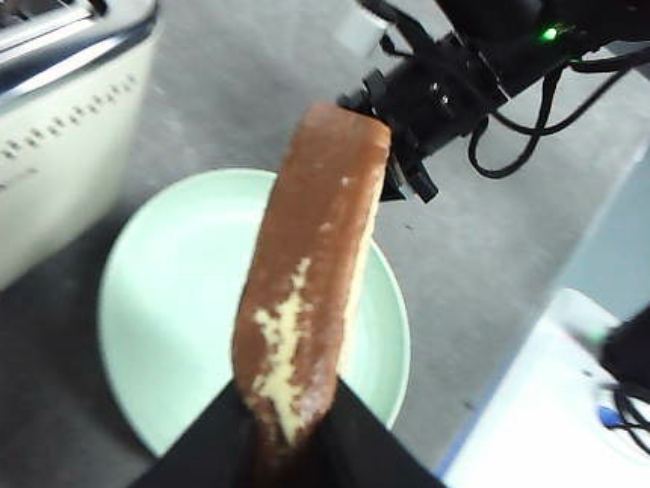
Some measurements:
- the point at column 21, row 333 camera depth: 42.4cm
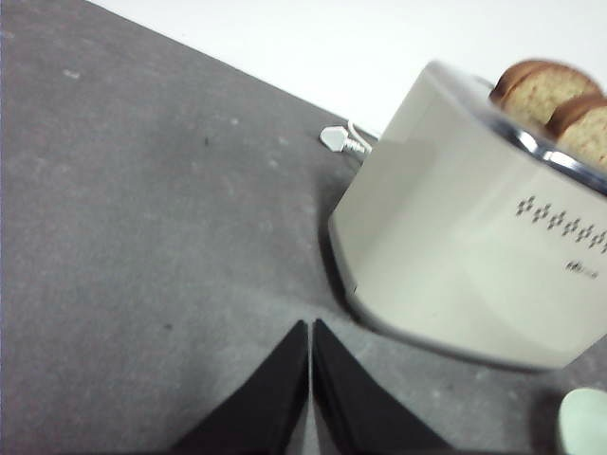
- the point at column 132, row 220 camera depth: 31.7cm
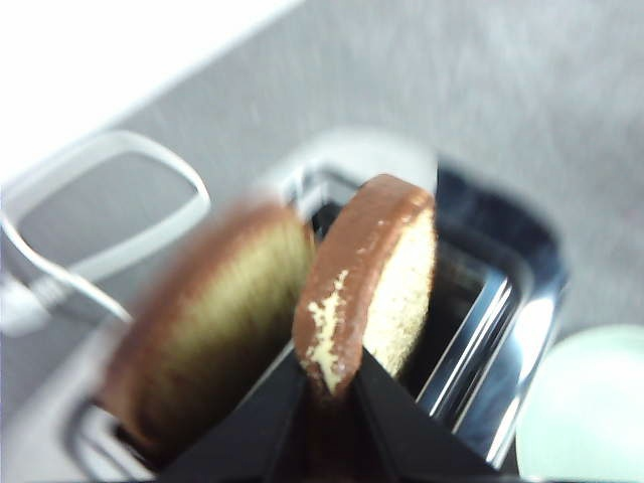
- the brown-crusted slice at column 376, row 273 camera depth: 9.8cm
